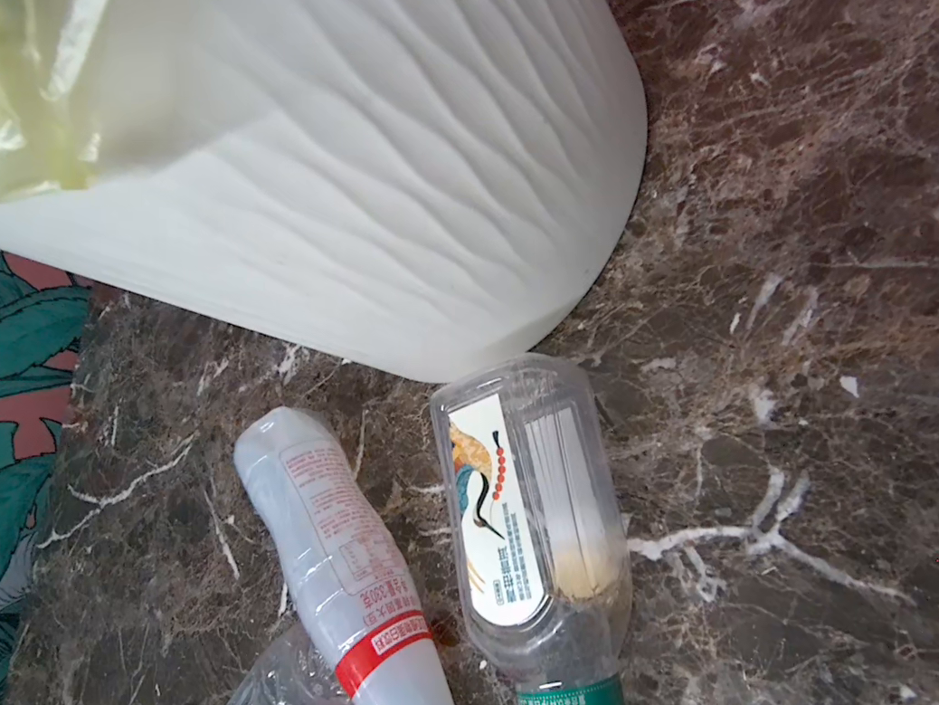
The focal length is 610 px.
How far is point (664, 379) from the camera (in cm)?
26.7
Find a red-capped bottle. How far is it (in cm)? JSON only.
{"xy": [353, 601], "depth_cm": 27.4}
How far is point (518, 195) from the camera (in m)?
0.235
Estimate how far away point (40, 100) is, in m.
0.122
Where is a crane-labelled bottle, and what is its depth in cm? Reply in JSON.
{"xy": [505, 508], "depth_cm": 22.2}
